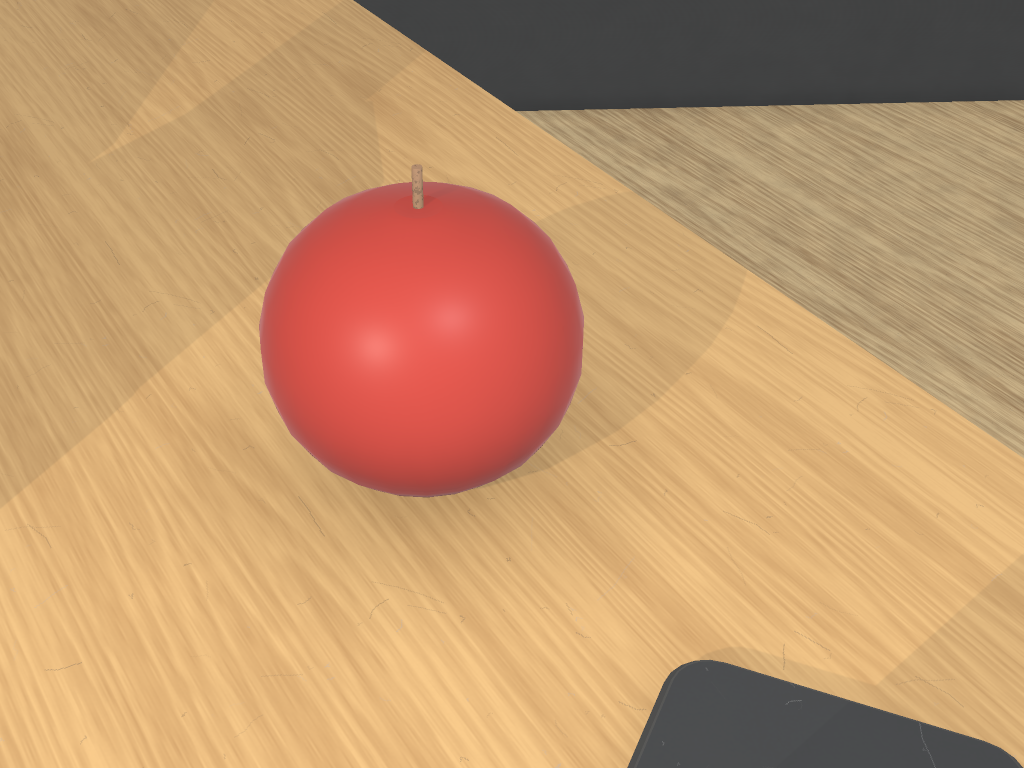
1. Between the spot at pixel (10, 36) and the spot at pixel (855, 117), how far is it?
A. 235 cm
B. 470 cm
A
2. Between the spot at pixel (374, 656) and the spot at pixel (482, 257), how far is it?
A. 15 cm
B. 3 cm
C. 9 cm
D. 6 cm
C
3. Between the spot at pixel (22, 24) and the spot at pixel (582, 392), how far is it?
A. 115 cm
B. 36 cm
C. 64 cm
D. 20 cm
B
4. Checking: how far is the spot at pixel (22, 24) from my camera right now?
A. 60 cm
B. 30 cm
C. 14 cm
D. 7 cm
A
